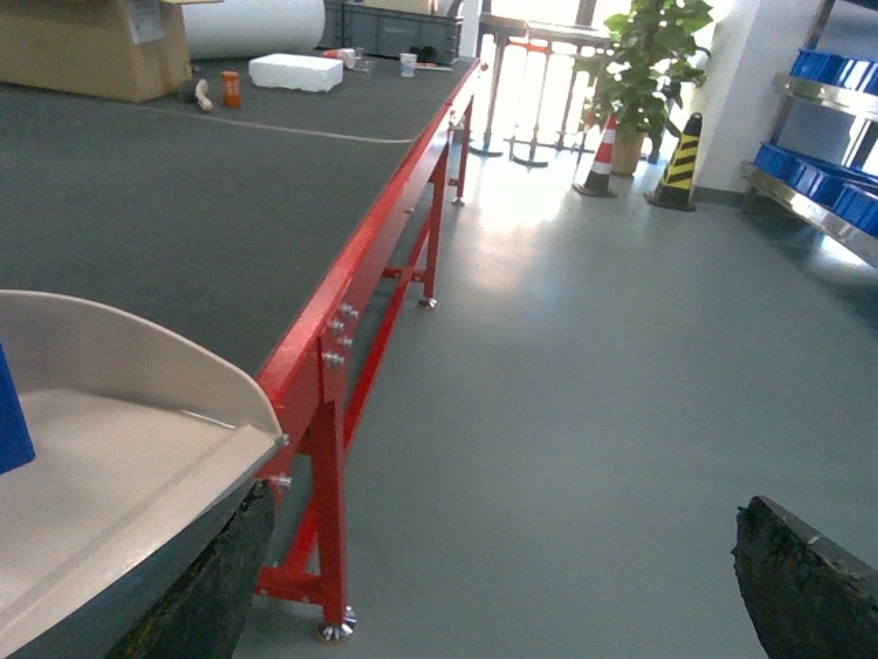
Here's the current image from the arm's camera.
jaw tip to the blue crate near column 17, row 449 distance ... 268 millimeters
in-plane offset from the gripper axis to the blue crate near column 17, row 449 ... 218 millimeters left, then 103 millimeters down
